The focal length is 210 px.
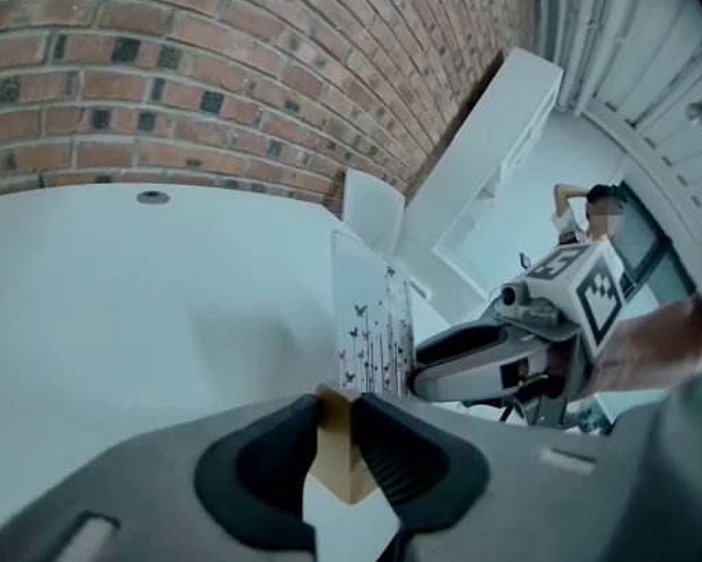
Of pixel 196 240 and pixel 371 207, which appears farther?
pixel 371 207

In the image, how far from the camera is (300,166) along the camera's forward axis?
54.5cm

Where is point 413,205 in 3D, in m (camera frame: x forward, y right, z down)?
(1.022, 0.320, -0.389)

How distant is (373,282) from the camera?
134 mm

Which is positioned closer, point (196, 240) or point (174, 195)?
point (196, 240)

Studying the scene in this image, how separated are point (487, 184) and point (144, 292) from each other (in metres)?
1.625

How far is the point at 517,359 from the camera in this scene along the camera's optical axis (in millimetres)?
113

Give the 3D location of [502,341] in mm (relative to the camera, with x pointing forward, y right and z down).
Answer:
(134, 114, 43)

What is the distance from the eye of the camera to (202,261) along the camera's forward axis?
229mm

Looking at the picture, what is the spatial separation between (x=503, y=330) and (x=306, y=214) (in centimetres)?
49.7

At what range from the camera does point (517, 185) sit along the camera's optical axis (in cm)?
155.1

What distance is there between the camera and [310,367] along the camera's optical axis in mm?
203

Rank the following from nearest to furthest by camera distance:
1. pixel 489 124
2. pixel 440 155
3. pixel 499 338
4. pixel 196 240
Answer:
pixel 499 338 → pixel 196 240 → pixel 489 124 → pixel 440 155

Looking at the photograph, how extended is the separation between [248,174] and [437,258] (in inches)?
34.63

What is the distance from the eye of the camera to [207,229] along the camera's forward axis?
280 mm

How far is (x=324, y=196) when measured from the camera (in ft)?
2.283

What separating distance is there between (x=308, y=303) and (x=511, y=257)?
6.842ft

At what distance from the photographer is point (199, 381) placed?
134 mm

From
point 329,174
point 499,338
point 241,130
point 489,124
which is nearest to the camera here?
point 499,338

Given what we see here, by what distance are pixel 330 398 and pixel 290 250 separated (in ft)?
0.960

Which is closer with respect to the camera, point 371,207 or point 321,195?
point 321,195

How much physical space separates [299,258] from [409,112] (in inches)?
28.71

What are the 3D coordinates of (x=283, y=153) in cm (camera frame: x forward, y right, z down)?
(48.1, -16.8, -33.0)
